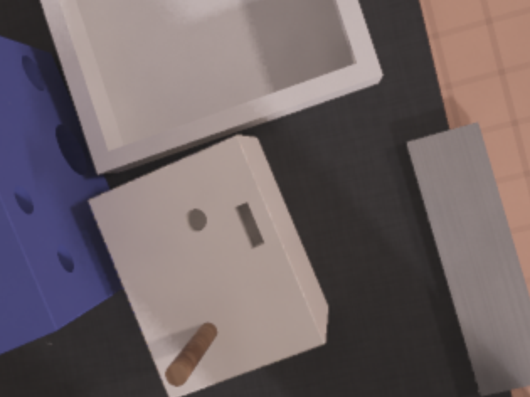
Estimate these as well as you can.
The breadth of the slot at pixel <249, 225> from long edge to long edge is 0.5cm.
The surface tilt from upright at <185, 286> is 90 deg.
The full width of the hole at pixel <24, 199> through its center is 1.0cm.
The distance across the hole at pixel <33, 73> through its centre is 1.5cm.
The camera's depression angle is 82 deg.
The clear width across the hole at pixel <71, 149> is 2.2cm.
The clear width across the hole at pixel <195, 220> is 0.8cm.
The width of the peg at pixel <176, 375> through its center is 0.7cm.
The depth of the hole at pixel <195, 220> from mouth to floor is 0.7cm.
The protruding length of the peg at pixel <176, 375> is 4.5cm.
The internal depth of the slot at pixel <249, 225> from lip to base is 0.9cm.
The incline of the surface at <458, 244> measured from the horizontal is 0 deg.
